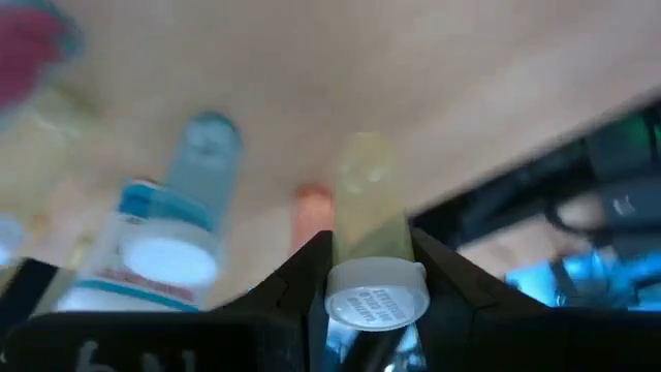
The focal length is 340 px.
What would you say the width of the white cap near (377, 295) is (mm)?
I'd put it at 25 mm.
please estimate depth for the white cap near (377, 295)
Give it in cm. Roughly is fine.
I'd estimate 8 cm.
